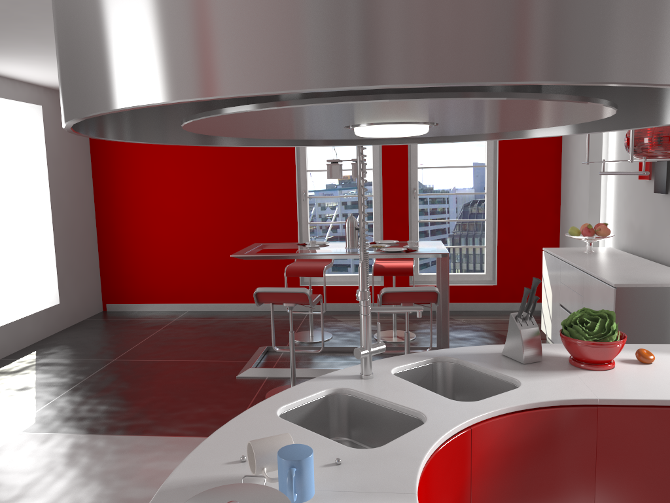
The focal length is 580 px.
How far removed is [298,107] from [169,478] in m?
1.25

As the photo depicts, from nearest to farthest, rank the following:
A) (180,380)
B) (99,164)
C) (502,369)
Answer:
(502,369) → (180,380) → (99,164)

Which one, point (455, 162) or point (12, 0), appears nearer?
point (12, 0)

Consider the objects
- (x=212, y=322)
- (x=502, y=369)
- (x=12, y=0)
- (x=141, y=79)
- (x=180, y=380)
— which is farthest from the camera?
(x=212, y=322)

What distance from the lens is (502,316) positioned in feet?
21.2

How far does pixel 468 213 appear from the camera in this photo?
6744mm

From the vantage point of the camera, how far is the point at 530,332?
220 centimetres

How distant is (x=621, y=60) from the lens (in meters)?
0.32

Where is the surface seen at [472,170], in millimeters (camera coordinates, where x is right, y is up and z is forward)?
(1577, 930, 6676)

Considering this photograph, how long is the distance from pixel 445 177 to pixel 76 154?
427 centimetres

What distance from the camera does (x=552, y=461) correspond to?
6.13 ft

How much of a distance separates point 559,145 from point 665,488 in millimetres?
5153

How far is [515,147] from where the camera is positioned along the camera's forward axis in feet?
21.2

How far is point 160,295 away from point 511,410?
5977 mm

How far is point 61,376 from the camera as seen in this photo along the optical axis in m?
4.85

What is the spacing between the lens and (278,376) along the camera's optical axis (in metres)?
4.67

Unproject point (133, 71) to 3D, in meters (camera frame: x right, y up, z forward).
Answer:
(-0.13, 0.11, 0.36)

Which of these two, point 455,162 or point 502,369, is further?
point 455,162

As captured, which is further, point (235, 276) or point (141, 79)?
point (235, 276)

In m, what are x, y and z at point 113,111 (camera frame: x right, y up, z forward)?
(-0.15, 0.09, 0.39)

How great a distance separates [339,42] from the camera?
1.02ft

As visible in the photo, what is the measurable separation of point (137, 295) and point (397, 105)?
7.20 m

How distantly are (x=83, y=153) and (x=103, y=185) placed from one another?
429mm
